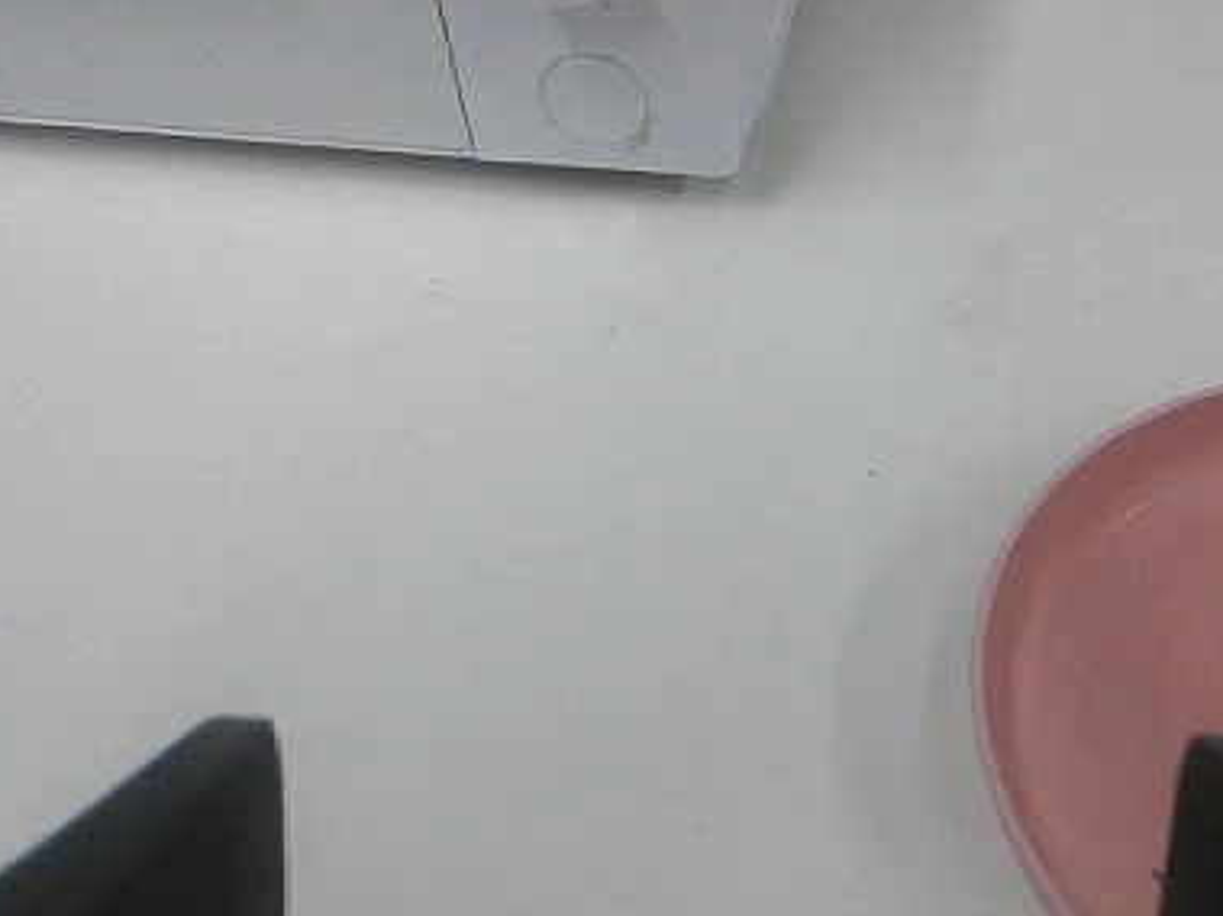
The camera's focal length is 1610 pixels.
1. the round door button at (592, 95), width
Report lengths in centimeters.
3.4
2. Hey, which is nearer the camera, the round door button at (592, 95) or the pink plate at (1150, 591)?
pink plate
